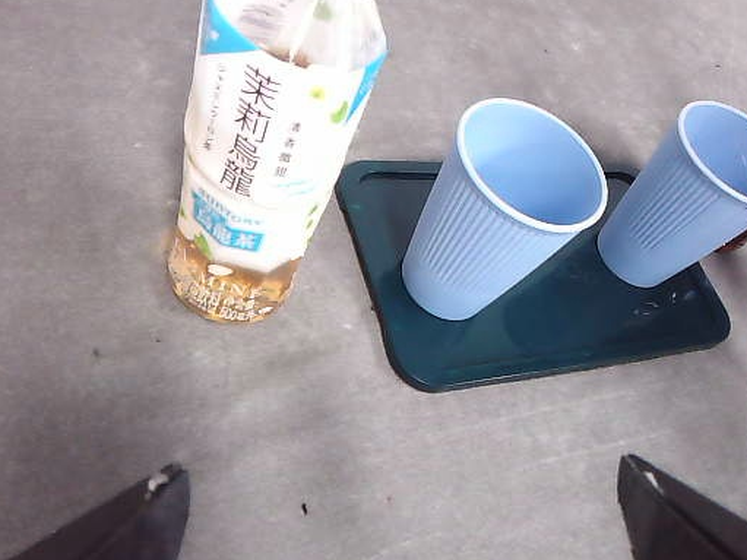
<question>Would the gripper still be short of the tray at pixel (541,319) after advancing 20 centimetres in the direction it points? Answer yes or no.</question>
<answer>Yes.</answer>
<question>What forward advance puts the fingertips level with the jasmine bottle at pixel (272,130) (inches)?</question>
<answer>5.3 inches.</answer>
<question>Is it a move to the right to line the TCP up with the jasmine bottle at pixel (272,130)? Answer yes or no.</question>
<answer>No.</answer>
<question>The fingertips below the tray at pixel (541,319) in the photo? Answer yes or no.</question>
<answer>Yes.</answer>
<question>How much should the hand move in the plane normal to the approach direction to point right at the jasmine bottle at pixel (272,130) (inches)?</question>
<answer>1.9 inches left; 2.0 inches up.</answer>
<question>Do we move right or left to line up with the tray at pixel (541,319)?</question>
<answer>Right.</answer>
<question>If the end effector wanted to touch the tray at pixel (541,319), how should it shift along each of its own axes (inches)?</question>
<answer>3.4 inches right; 3.0 inches down; 11.5 inches forward.</answer>
